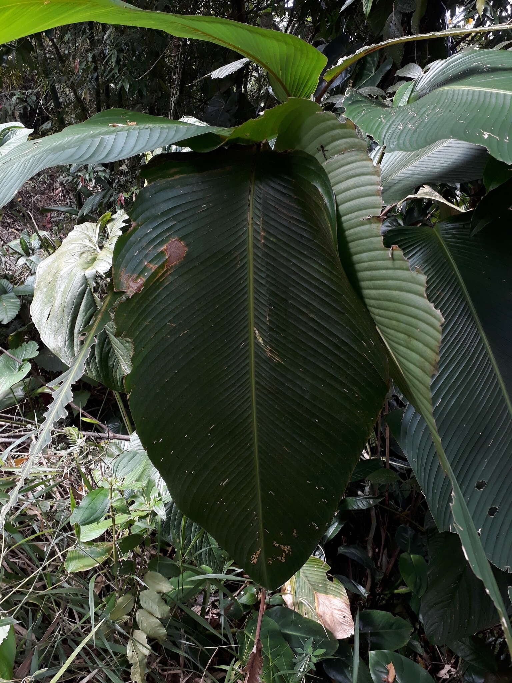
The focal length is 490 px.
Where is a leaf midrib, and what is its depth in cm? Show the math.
Pixel: (250, 355)
Edge pixels: (254, 160), (264, 574)
Size in the image = sqrt((264 - 254)^2 + (574 - 160)^2) = 414 px
Actual size: about 60.8 cm
Distance from the camera = focal length * actual size / size in the image = 490 * 60.8 / 414 = 72.0 cm
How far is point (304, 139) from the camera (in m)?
0.711
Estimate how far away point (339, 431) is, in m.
0.727
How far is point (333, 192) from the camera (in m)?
0.671
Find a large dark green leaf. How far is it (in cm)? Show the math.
Pixel: (247, 351)
Edge pixels: (216, 153), (281, 583)
Size in the image = sqrt((281 - 216)^2 + (583 - 153)^2) = 435 px
Actual size: about 63.9 cm
Distance from the camera = focal length * actual size / size in the image = 490 * 63.9 / 435 = 72.0 cm
